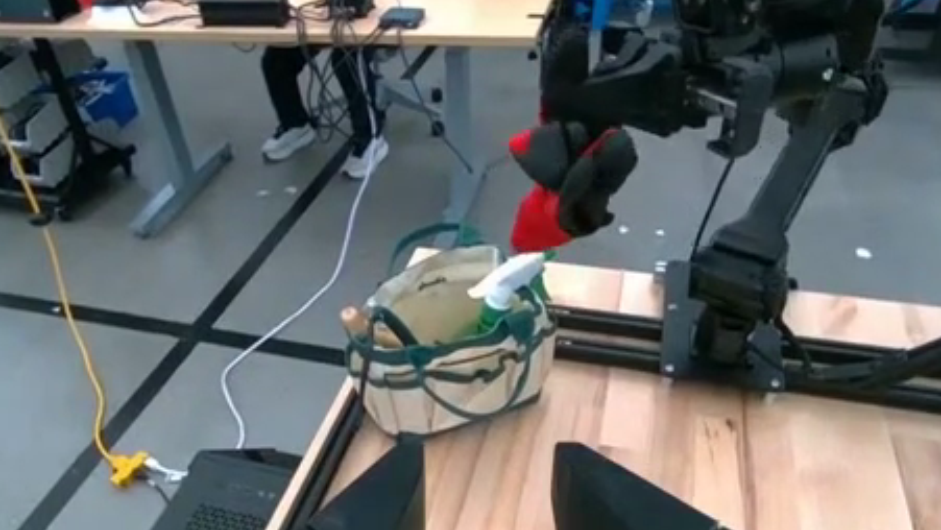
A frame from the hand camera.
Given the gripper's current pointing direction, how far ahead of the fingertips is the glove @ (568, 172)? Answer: Around 0.368 m forward.
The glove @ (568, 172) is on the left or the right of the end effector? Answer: Right, judging by the image.
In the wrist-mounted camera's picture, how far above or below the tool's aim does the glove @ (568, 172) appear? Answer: Roughly 0.020 m up.
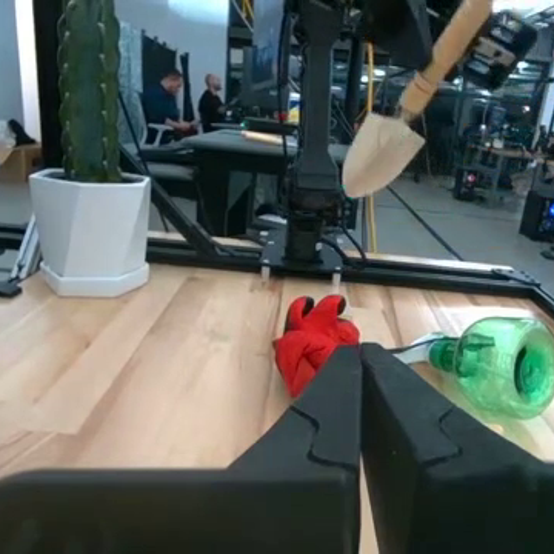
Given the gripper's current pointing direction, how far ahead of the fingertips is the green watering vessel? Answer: Around 0.270 m forward.
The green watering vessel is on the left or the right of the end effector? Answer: Right, judging by the image.
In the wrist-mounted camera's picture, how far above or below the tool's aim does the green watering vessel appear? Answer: Roughly 0.158 m down.
